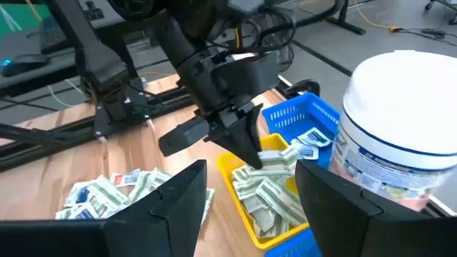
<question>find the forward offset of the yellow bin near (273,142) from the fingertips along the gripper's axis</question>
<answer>roughly 0.255 m</answer>
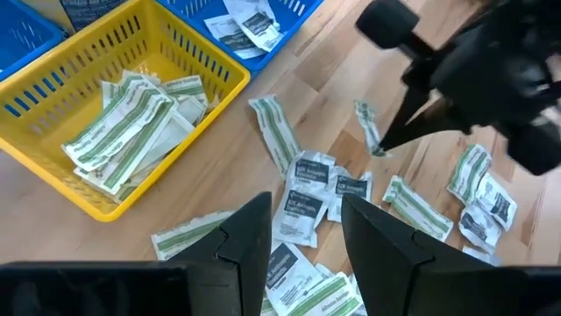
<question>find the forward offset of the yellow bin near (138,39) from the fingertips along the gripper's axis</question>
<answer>roughly 0.173 m</answer>
